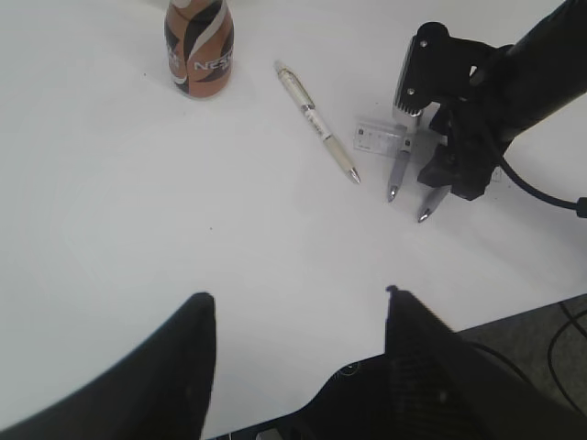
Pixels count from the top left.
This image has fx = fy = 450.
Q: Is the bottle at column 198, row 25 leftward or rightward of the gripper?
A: left
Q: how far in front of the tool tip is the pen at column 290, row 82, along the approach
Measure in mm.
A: 370
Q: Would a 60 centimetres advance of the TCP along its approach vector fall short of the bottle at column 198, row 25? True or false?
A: false
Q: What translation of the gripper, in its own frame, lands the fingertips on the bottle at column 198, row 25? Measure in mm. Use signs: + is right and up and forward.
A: -76, 76, 265
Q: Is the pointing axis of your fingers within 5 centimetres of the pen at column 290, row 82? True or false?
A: true
